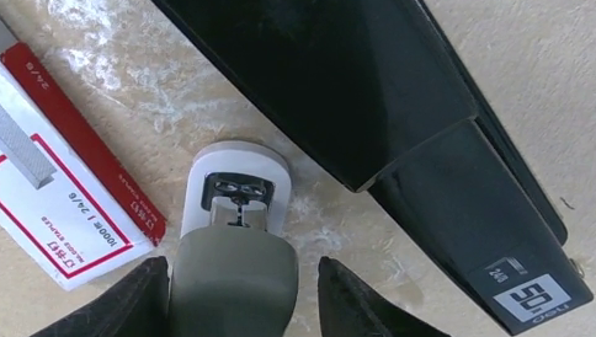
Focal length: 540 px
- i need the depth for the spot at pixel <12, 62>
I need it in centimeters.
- Roughly 13.2 cm.
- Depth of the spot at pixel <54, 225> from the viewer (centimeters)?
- Roughly 15.0 cm.
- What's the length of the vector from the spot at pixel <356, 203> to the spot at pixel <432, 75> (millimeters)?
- Roughly 85 mm.
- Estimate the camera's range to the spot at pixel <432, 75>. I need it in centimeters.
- Roughly 8.4 cm.
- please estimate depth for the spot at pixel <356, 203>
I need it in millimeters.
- Roughly 165 mm.
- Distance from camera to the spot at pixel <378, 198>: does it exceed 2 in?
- Yes.
